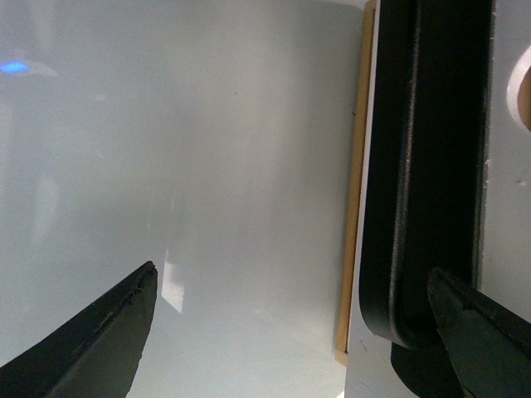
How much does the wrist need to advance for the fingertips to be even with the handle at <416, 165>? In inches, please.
around 0.8 in
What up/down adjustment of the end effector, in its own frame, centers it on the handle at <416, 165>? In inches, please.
up: 1.1 in
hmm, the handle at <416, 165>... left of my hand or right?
right
